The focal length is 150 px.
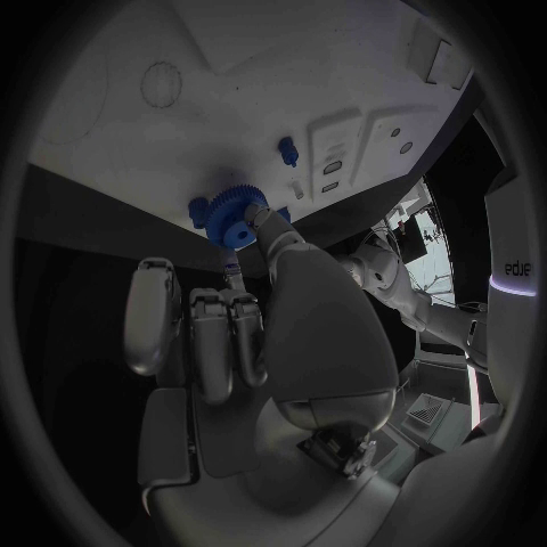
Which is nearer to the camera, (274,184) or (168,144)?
(168,144)

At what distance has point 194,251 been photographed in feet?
0.861

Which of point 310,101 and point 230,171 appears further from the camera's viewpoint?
point 230,171

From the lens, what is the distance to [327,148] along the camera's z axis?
0.425 ft

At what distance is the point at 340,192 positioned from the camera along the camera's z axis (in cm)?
22.6

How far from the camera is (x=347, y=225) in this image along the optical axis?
1.444 feet

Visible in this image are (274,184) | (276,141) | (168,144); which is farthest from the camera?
(274,184)

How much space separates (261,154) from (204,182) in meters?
0.059

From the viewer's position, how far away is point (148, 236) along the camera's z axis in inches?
6.52

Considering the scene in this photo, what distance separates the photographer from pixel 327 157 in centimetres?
14.2

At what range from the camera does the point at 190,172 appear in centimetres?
11.5

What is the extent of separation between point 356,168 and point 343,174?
20 millimetres

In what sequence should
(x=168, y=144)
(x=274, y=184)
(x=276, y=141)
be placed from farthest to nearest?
1. (x=274, y=184)
2. (x=276, y=141)
3. (x=168, y=144)

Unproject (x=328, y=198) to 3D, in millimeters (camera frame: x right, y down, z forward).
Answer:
(100, -100, 238)

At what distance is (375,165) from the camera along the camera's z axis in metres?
0.173

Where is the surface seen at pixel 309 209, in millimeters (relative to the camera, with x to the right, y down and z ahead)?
(73, -93, 265)

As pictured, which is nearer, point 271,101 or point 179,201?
point 271,101

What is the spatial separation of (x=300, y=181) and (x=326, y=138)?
0.224 feet

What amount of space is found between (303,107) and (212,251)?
0.254 m

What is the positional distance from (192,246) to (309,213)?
220mm

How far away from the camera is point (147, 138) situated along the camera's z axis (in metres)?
0.070

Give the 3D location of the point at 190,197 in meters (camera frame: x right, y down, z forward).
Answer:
(-0.082, -0.063, 0.142)

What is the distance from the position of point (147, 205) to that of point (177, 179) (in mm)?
43
